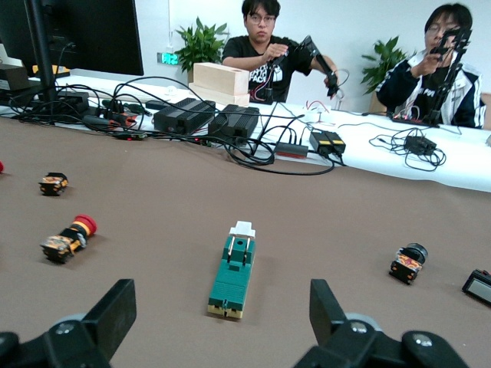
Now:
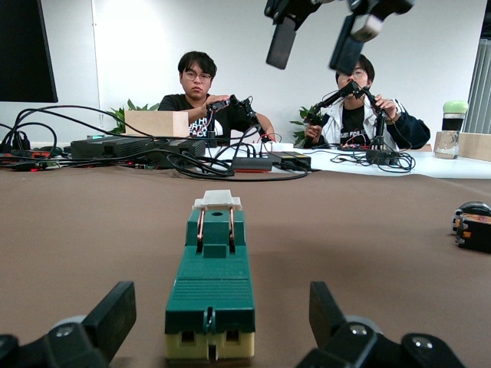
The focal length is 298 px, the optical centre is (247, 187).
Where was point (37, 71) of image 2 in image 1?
[129, 49]
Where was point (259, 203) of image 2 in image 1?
[280, 205]
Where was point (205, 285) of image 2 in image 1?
[226, 287]
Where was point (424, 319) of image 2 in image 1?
hidden
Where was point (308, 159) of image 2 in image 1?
[343, 146]
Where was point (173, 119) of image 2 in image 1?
[234, 80]
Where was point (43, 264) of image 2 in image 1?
[153, 245]
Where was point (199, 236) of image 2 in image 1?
[229, 254]
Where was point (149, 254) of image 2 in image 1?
[205, 247]
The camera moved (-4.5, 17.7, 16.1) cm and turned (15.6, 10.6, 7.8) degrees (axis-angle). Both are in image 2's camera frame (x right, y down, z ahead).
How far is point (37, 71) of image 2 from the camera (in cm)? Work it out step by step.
Match in image 1: (129, 49)
Lens distortion: small
Corrected for the turn = (129, 49) rotated by (-15.6, -10.6, -7.8) degrees = (59, 151)
Shift in y = 151 - 71 = 80 px
Pixels from centre = 151 - 187 = -36 px
Depth = (focal length * move down - pixels from centre * move ahead) / shift = (298 * 17.7 - (-36) * 16.1) / 80 = (5274.6 - (-579.6)) / 80 = 5854.2 / 80 = 73.2 cm
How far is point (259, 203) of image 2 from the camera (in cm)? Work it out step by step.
Match in image 1: (280, 205)
Lens distortion: small
Corrected for the turn = (280, 205) rotated by (-15.6, -10.6, -7.8) degrees = (233, 289)
Shift in y = 289 - 203 = 86 px
Pixels from centre = 289 - 187 = 102 px
Depth = (focal length * move down - pixels from centre * move ahead) / shift = (298 * 17.7 - 102 * 16.1) / 86 = (5274.6 - 1642.2) / 86 = 3632.4 / 86 = 42.2 cm
